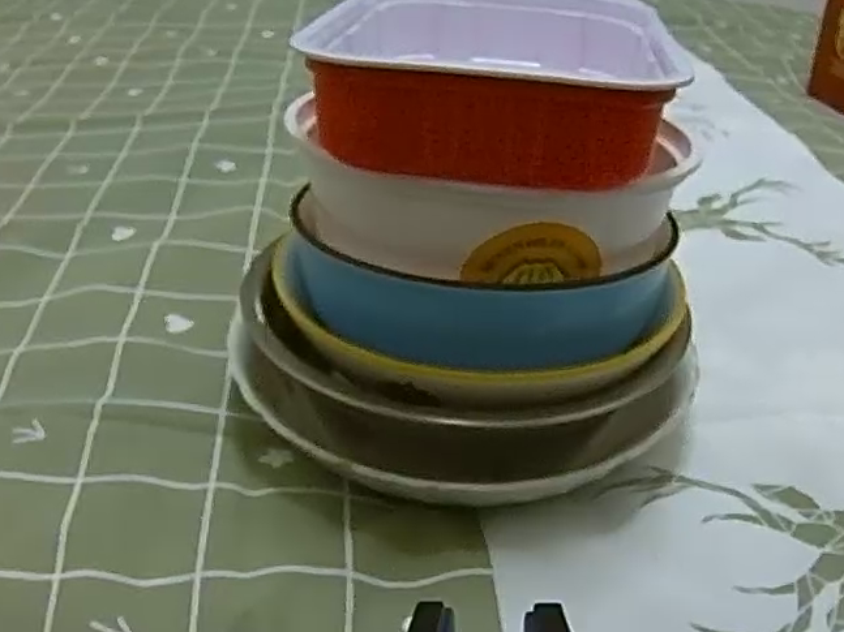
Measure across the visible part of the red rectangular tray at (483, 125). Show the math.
Physical size: about 10.7 cm
Opposite edges: (310, 67), (672, 96)
Apparent size = sqrt((672 - 310)^2 + (96 - 67)^2) = 363 px
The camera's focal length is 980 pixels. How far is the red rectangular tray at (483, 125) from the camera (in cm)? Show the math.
Depth = focal length * physical size / apparent size = 980 * 10.7 / 363 = 28.9 cm
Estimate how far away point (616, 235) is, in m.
0.310
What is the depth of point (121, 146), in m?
0.623
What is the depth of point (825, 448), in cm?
39.3
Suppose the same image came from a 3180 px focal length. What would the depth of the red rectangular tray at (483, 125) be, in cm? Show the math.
Depth = focal length * physical size / apparent size = 3180 * 10.7 / 363 = 93.7 cm
